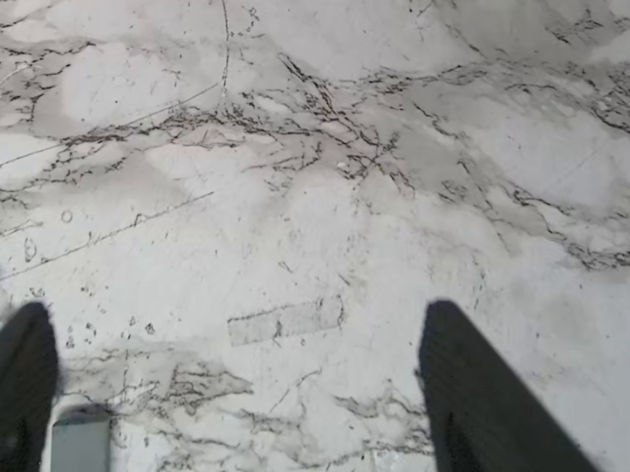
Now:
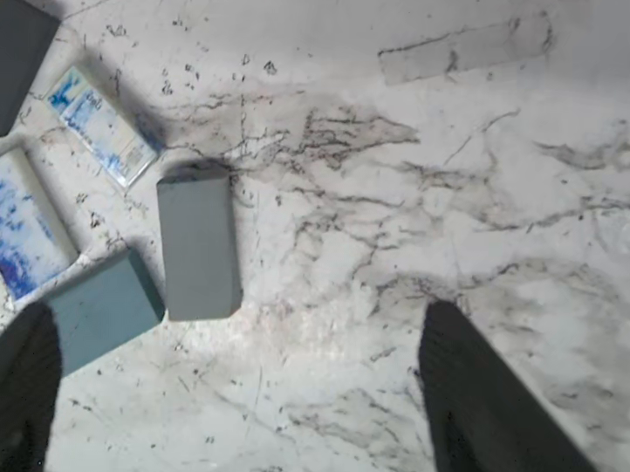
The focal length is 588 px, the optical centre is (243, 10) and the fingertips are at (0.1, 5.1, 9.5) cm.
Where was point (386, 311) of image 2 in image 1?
out of view
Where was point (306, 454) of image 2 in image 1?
out of view
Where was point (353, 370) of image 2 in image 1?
out of view
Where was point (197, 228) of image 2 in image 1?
[80, 467]
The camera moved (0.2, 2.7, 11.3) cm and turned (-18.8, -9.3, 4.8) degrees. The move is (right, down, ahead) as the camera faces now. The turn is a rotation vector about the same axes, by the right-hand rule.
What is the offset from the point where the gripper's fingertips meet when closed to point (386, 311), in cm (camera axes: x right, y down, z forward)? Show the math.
Match in image 1: out of view, so can't triangulate
Estimated depth ≈ 20.5 cm
Right of the camera ≈ 5.0 cm
Down from the camera ≈ 9.8 cm
From the fingertips = (right, down, depth) − fingertips = (5.0, 9.8, 20.5) − (0.1, 5.1, 9.5) = (4.9, 4.7, 11.0) cm
Is that point where the fingertips would close? no
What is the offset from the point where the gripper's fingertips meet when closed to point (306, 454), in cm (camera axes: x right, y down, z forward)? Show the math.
Match in image 1: out of view, so can't triangulate
Estimated depth ≈ 20.6 cm
Right of the camera ≈ 2.2 cm
Down from the camera ≈ 14.6 cm
From the fingertips = (right, down, depth) − fingertips = (2.2, 14.6, 20.6) − (0.1, 5.1, 9.5) = (2.1, 9.5, 11.1) cm
Is that point where the fingertips would close? no
